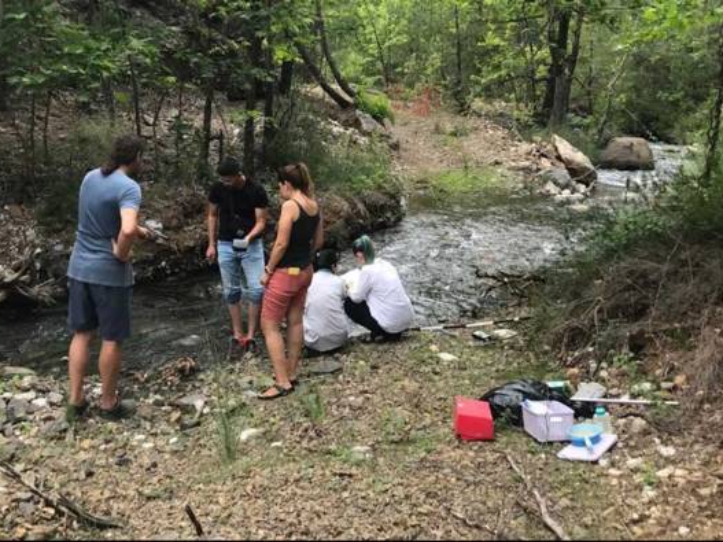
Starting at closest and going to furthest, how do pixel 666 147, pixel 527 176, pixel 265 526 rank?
pixel 265 526, pixel 527 176, pixel 666 147

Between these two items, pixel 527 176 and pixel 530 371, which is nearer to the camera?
pixel 530 371

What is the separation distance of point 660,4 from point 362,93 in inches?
499

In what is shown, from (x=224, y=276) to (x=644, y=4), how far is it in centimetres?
660

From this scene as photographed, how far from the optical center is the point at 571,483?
401 cm

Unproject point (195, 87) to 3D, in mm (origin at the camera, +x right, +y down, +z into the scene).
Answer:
(-2819, -3122, 11639)

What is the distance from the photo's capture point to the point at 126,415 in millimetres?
5581

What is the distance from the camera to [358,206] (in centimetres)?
1208

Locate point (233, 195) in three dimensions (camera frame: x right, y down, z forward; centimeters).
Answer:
(-126, -74, 676)

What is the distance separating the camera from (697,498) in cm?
371

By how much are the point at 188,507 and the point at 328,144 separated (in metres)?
11.1

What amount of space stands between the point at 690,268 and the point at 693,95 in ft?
43.5

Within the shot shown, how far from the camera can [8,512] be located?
3.93 m

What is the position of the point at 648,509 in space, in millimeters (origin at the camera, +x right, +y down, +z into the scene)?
(1522, 1267, 3674)

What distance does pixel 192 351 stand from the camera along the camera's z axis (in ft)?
24.0

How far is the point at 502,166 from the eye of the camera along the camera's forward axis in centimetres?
1784

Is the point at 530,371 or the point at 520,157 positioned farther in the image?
the point at 520,157

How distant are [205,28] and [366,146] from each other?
235 inches

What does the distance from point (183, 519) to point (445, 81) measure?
2509cm

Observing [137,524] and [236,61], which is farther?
[236,61]

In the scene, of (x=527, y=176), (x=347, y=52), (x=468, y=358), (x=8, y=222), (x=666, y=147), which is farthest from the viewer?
(x=347, y=52)

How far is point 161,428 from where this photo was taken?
17.7 feet

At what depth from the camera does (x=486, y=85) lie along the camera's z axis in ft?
84.9
